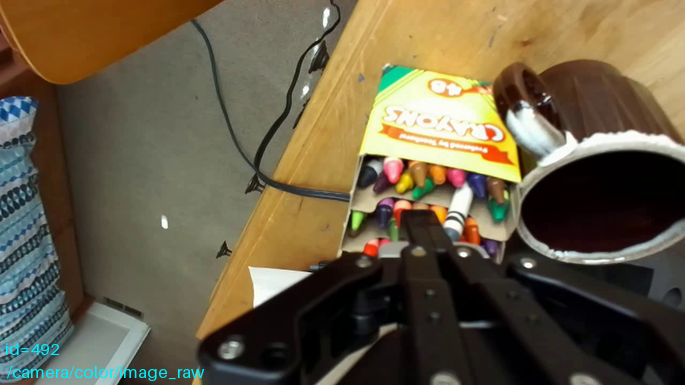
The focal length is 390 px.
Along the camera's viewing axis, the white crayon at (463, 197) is 0.18 m out.
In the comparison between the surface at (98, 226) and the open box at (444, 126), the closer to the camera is the open box at (444, 126).
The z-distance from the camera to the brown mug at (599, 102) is 0.17 m.
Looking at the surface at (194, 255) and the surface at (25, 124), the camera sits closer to the surface at (25, 124).
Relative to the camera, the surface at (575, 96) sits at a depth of 0.17 m.
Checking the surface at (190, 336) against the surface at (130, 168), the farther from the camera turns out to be the surface at (190, 336).
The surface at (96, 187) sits 1.76 m from the camera.
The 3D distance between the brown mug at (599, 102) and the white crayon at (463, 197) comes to 0.07 m.
